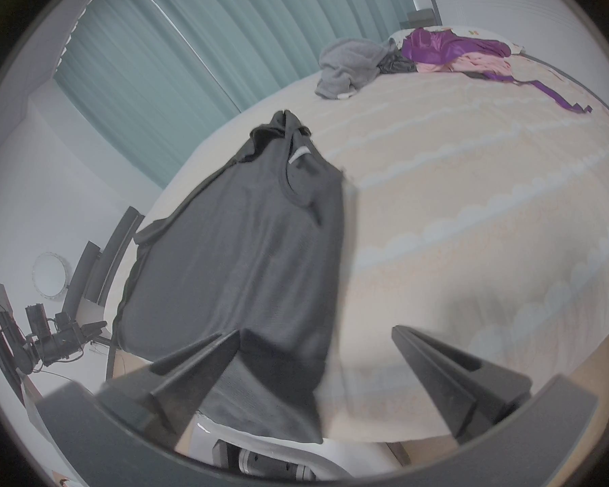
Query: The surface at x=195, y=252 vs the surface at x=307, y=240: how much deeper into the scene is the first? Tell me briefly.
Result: 8.9 centimeters farther.
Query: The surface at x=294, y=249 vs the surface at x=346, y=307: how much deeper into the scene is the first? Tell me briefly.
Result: 3.7 centimeters farther.
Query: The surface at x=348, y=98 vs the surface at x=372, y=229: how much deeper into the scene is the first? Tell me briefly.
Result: 16.6 centimeters farther.
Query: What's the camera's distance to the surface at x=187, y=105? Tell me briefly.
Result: Approximately 117.6 centimeters.
